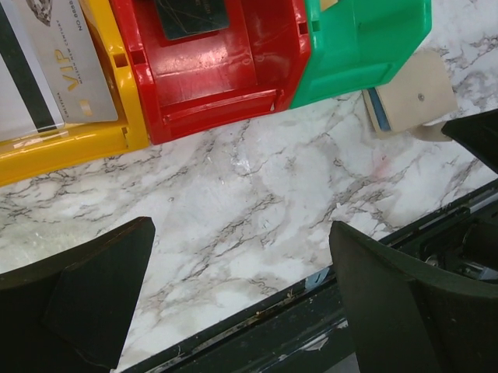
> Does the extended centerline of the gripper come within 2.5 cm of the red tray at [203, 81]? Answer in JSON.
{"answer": false}
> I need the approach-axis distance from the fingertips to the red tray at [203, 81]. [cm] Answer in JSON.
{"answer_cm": 15.8}
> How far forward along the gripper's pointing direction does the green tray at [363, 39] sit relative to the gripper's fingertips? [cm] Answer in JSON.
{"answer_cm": 23.0}
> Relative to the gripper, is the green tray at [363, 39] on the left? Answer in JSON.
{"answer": false}
